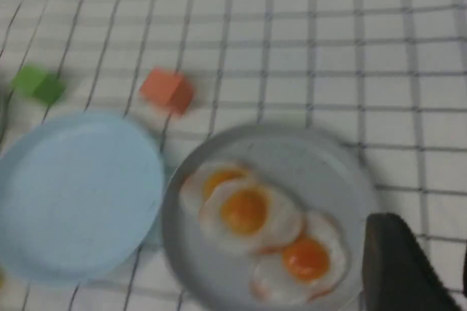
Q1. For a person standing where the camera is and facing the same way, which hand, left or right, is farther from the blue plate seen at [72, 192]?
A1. Right.

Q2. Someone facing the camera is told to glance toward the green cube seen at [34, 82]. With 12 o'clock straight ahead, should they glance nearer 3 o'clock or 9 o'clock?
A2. 3 o'clock.

